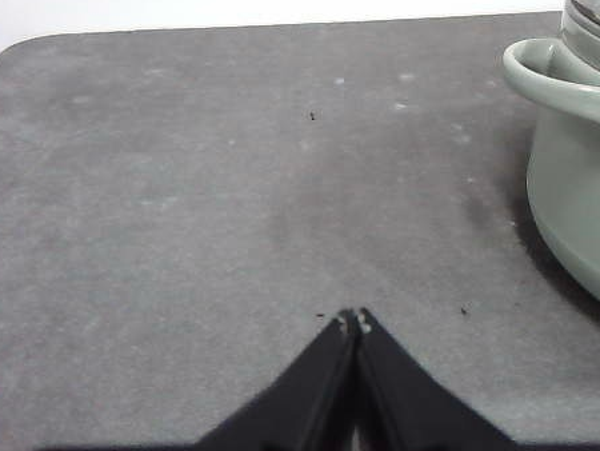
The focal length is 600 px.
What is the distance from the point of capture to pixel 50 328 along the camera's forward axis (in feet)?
1.06

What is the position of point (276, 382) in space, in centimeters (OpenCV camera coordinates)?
(-0.4, 2.5, 9.8)

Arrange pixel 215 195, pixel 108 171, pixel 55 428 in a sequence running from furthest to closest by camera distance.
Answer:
pixel 108 171
pixel 215 195
pixel 55 428

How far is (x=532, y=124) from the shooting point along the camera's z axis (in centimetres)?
48.2

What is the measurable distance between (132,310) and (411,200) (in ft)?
0.61

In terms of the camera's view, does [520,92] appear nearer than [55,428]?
Yes

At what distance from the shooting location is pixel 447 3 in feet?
2.47

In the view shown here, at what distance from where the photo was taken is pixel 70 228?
39.8cm

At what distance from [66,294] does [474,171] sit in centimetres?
27.5

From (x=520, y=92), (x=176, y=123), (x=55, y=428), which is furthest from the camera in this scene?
(x=176, y=123)

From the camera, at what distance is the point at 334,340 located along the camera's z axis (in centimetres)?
11.3

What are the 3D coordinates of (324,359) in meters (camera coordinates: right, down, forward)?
(0.004, 0.023, 0.105)

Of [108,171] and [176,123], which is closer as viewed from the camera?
[108,171]

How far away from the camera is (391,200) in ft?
1.31

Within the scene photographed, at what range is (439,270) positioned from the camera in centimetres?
33.7

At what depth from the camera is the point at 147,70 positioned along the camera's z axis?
643 mm

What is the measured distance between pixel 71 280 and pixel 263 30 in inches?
18.87

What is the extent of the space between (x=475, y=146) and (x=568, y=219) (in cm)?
18.1

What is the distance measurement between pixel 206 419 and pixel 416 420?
0.20 metres

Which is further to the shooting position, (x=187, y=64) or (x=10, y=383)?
(x=187, y=64)

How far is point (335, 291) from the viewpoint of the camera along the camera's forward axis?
329 millimetres

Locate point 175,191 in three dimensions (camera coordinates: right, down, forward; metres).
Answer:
(-0.086, -0.024, 0.429)

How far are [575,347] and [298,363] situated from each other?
22.3 centimetres
